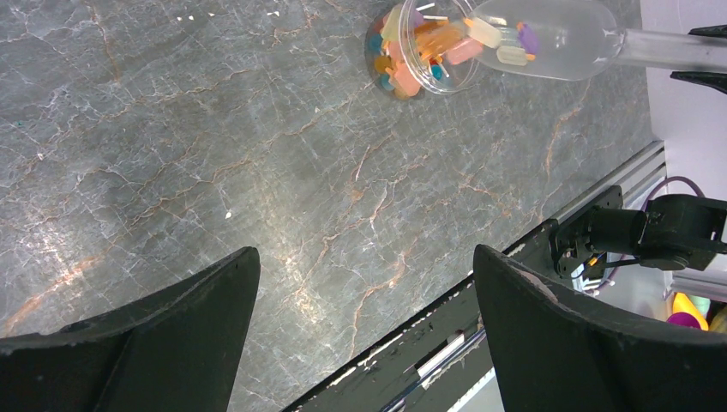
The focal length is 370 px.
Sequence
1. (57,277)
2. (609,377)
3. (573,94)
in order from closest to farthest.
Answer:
(609,377)
(57,277)
(573,94)

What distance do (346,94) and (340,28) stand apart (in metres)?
0.05

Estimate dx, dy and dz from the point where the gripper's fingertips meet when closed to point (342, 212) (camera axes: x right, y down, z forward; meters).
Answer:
(-0.020, -0.014, 0.163)

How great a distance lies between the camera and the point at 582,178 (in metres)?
0.53

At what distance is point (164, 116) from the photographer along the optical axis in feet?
0.77

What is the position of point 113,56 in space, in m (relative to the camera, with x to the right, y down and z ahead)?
(-0.152, -0.090, 0.219)

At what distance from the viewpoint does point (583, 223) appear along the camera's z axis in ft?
1.71

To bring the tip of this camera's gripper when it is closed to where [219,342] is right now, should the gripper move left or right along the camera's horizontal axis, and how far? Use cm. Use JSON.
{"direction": "left", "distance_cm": 4.2}

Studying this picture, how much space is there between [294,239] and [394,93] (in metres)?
0.16

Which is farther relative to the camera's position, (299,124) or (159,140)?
(299,124)

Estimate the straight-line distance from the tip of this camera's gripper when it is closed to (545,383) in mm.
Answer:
79

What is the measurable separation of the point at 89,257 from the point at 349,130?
7.87 inches

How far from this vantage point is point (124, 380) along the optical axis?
0.07 metres

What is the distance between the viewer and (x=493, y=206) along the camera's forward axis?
42.2cm

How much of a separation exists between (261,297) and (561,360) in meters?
0.23

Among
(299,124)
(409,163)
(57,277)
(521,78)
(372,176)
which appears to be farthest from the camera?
(521,78)

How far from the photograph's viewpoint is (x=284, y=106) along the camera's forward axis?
27.9 cm

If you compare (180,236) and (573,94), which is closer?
(180,236)

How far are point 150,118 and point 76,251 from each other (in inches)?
3.55

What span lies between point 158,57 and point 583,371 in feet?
0.88

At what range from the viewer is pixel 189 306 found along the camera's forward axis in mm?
91

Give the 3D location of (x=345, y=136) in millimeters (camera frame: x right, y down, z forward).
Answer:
(-19, -59, 310)

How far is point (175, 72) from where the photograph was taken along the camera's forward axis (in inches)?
9.33

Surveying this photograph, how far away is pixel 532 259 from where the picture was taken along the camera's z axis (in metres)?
0.47

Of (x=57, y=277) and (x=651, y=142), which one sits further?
(x=651, y=142)

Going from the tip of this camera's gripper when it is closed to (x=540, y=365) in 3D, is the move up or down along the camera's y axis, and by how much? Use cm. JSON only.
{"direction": "down", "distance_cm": 2.0}

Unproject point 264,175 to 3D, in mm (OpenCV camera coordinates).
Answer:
(-77, -23, 274)
